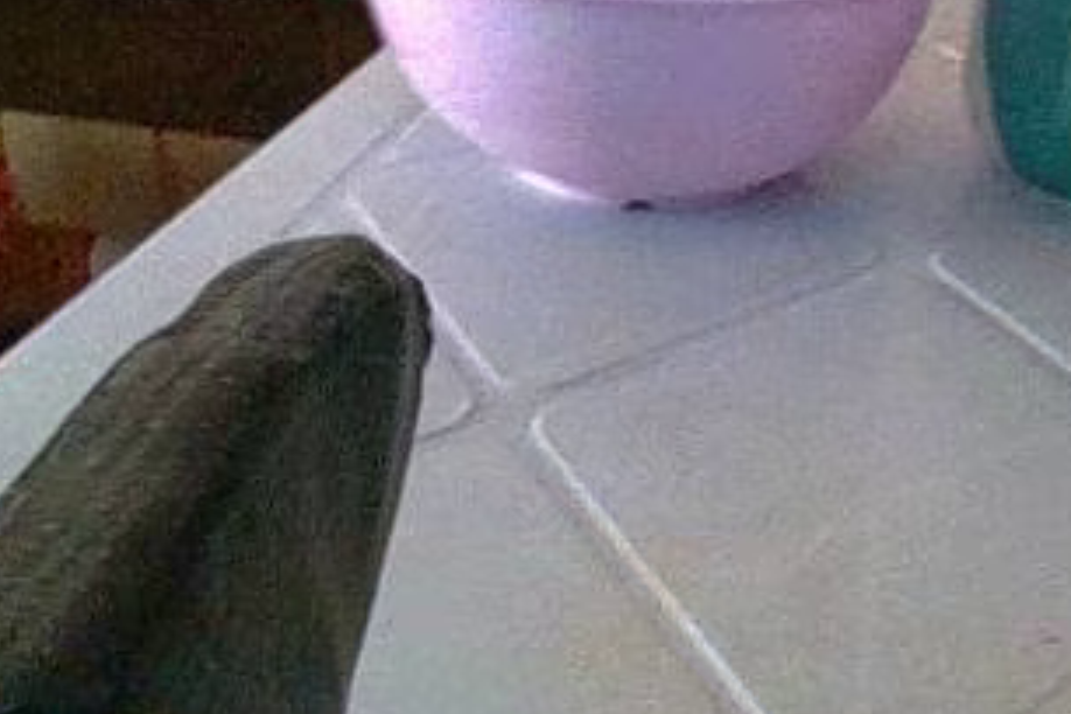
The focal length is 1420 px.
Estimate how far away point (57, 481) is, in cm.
6.7
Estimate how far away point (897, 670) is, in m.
0.20
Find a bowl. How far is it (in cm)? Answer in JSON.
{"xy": [645, 15], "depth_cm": 28.0}
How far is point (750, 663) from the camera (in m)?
0.20
